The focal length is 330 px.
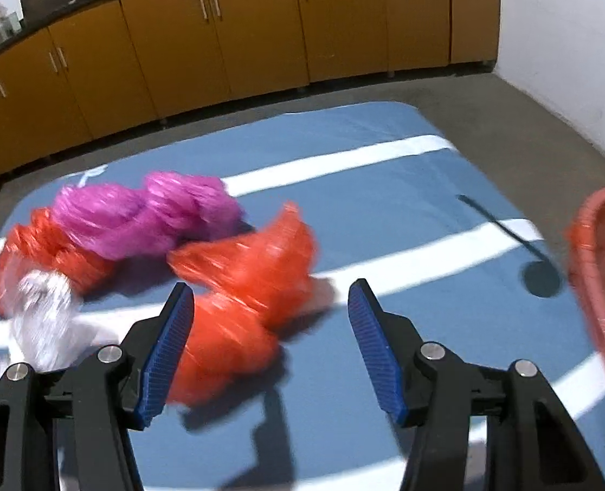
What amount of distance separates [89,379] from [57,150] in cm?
186.7

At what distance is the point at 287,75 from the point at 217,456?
1.533 meters

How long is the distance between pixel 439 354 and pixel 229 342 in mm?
100

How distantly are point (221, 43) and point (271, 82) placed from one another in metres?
0.302

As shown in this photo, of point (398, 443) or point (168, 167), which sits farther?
point (168, 167)

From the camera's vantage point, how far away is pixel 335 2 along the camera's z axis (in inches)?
45.98

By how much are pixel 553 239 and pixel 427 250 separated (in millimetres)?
872

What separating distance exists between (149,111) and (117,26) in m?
0.447

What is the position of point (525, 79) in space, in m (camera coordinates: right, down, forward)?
(1.231, -0.831, 1.342)

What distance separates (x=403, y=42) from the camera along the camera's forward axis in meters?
1.361

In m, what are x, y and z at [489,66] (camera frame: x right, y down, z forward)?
(1.156, -1.011, 1.562)

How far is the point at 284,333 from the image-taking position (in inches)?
7.84

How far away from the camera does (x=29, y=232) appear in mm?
196

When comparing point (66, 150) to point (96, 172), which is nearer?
point (96, 172)

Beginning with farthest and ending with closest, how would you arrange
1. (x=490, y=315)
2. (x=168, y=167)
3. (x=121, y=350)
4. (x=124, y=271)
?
(x=168, y=167) → (x=124, y=271) → (x=490, y=315) → (x=121, y=350)

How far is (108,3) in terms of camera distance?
93.8 cm

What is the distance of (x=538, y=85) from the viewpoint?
1.263m

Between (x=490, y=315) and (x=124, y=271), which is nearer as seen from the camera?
(x=490, y=315)

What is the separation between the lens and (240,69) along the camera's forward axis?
1326 mm

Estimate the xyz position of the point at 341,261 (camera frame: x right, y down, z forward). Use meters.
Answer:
(0.027, 0.011, 0.231)

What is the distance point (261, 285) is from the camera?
16.9cm

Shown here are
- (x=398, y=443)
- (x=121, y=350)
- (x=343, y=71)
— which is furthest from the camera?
(x=343, y=71)

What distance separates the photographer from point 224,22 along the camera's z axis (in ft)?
3.763
